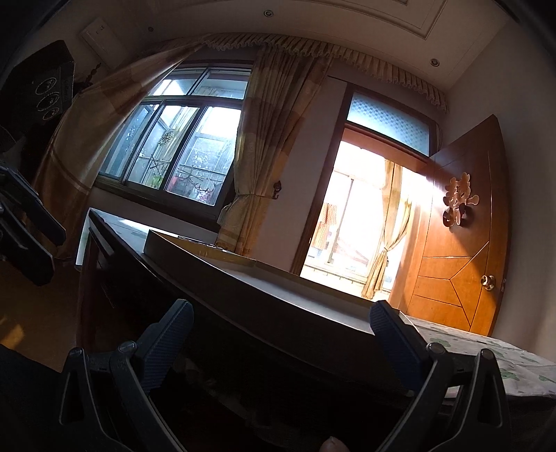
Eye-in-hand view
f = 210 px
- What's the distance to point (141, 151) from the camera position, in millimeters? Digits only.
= 1421
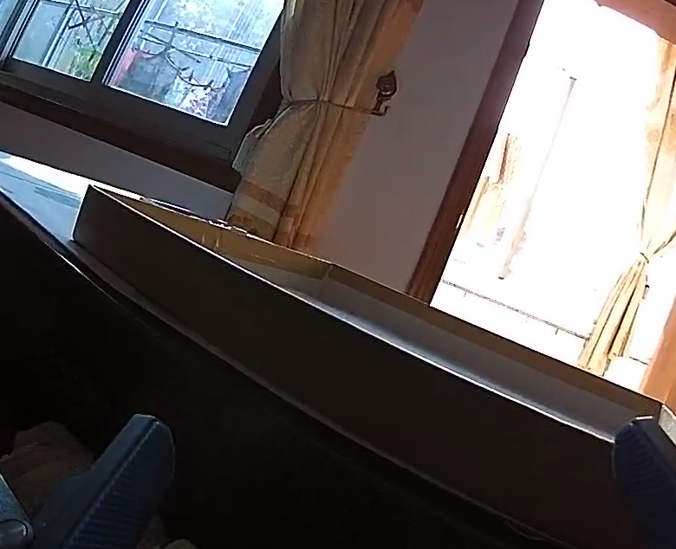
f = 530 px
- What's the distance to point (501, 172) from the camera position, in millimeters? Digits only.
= 2075
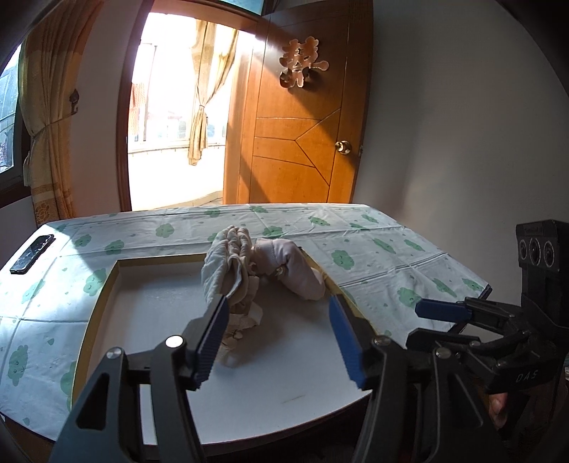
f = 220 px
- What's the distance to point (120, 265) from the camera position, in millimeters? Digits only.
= 238
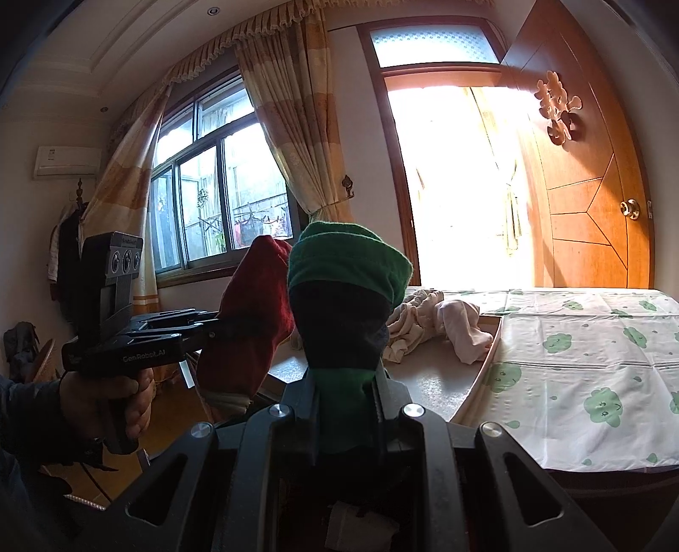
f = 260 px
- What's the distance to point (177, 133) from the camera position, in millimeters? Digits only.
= 1575
